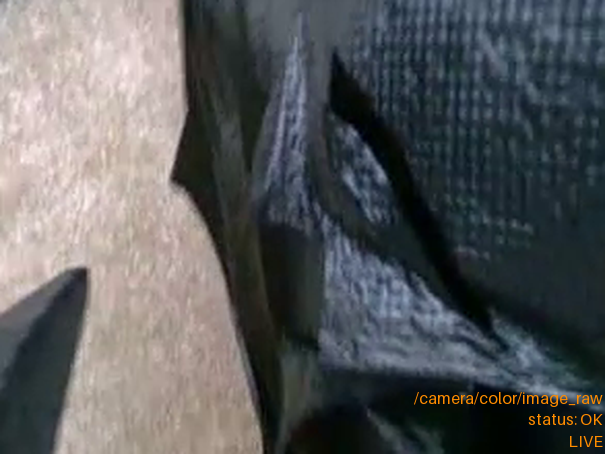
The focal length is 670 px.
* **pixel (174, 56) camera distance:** 494 mm
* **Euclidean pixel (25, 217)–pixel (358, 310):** 387 mm
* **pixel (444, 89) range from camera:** 84 mm
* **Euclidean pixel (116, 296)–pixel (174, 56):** 150 mm
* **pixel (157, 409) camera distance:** 389 mm
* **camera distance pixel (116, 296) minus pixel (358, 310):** 320 mm
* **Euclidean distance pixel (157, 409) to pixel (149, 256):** 80 mm
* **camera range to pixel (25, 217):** 432 mm
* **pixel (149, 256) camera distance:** 430 mm
